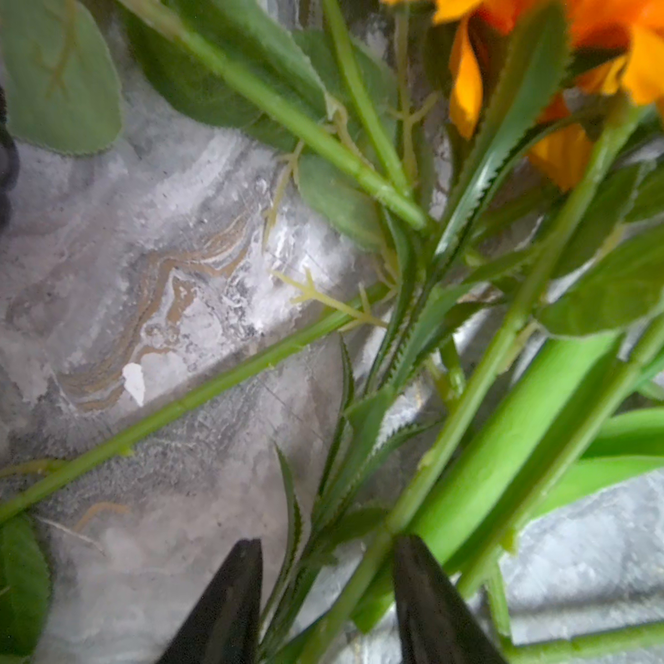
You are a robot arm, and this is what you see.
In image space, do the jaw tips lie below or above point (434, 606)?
Above
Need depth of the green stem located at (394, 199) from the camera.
8.9 centimeters
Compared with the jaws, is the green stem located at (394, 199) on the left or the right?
Right
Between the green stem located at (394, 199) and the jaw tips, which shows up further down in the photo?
The jaw tips
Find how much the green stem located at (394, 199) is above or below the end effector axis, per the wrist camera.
7.6 centimeters up
